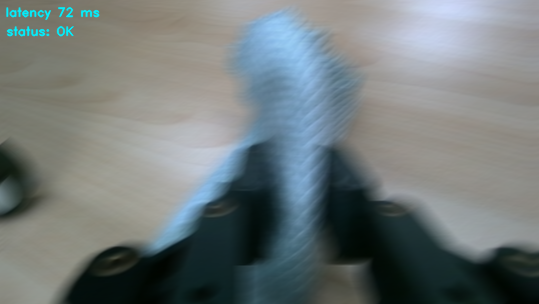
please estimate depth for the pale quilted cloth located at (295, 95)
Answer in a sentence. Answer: Seen from the camera, the pale quilted cloth located at (295, 95) lies at a depth of 8.0 centimeters.
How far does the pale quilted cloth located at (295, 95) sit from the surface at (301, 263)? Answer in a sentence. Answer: The actual distance between the surface at (301, 263) and the pale quilted cloth located at (295, 95) is close to 4.8 centimeters.
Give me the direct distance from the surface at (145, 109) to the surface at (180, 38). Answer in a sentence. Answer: Measured point to point, the surface at (145, 109) and the surface at (180, 38) are 5.3 centimeters apart.
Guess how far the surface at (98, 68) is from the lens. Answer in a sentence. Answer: The surface at (98, 68) has a depth from the camera of 17.1 centimeters.
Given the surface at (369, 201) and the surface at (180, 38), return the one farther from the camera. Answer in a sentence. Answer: Ranking the surface at (369, 201) and the surface at (180, 38) by depth, the farther comes out as the surface at (180, 38).
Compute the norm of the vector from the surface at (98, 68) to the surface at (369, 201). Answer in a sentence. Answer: Between the surface at (98, 68) and the surface at (369, 201), the distance is 17.8 centimeters.
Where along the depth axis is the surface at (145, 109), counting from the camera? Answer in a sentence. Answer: The distance from the camera to the surface at (145, 109) comes out to 15.1 centimeters.
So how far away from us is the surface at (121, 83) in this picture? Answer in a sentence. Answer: Relative to the camera, the surface at (121, 83) sits at a depth of 16.2 centimeters.
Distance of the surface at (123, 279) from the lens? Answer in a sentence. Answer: The estimated depth of the surface at (123, 279) from the camera is 5.1 centimeters.
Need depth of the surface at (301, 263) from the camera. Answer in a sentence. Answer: The surface at (301, 263) lies at roughly 7.9 centimeters from the camera.
